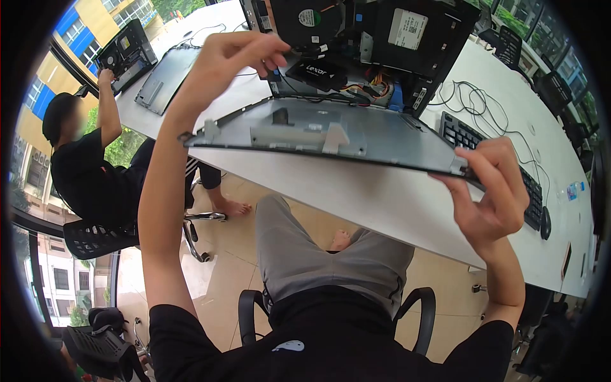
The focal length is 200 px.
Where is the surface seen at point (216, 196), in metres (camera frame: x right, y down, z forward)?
(-0.508, 0.034, 0.983)

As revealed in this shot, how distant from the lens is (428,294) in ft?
1.391

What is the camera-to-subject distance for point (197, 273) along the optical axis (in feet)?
3.366

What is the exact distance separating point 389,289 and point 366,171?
1.135 ft

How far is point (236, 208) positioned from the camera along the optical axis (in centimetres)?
106.6

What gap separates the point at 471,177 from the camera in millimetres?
122

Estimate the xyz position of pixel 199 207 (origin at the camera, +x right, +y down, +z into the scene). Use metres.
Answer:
(-0.674, 0.108, 1.058)

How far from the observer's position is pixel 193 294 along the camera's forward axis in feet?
3.193

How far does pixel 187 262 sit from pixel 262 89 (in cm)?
118.4

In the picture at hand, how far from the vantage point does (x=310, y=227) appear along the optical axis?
97.9cm

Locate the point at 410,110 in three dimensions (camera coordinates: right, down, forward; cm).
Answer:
(19.9, -15.6, 32.6)

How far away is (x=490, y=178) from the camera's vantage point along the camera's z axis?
0.105m

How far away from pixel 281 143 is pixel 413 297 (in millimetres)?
632

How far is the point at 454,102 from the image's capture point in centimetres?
35.7

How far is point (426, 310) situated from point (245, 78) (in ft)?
2.617

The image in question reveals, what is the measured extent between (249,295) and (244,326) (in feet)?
0.320

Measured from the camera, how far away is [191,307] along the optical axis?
0.216m

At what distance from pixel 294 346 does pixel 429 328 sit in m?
0.428
